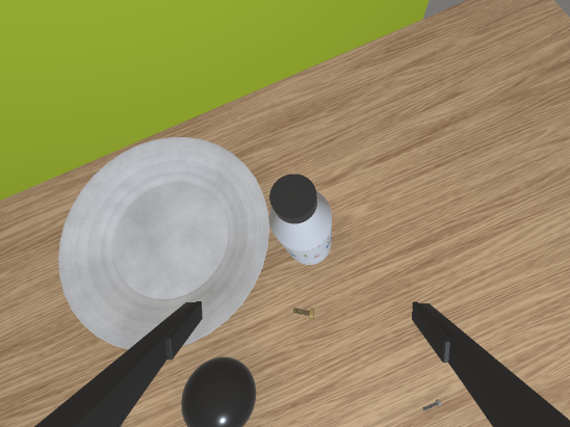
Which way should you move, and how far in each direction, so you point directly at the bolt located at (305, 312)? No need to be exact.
0 cm left, then 8 cm down
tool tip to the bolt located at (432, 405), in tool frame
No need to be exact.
12 cm right, then 16 cm down, then 13 cm forward
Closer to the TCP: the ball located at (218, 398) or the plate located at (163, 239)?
the ball
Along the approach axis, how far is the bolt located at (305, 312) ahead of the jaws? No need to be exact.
roughly 17 cm
